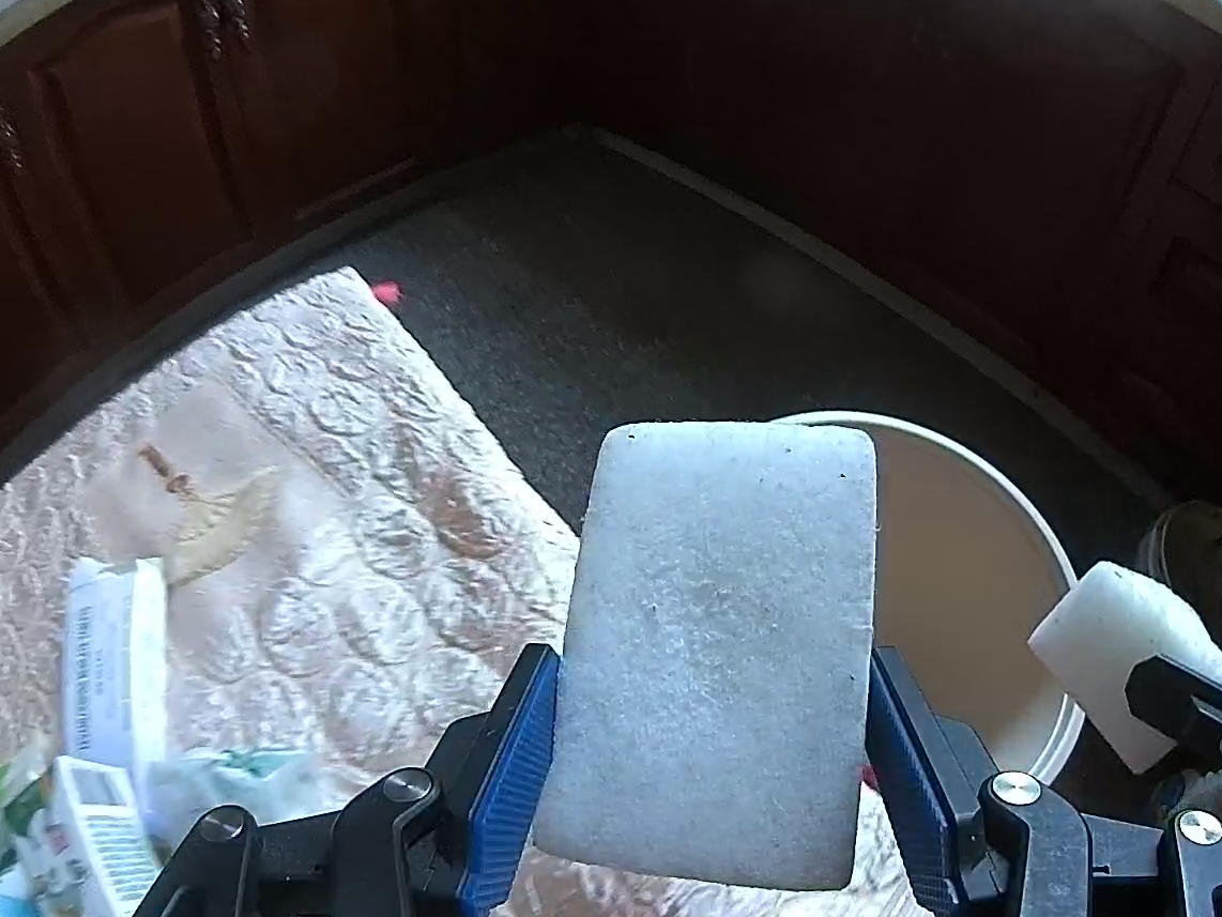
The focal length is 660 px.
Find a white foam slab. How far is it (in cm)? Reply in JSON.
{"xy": [709, 753], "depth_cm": 10.0}
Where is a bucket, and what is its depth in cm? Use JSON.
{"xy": [972, 565], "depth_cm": 44.7}
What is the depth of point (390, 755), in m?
0.190
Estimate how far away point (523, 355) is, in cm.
106.0
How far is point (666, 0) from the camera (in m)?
1.053
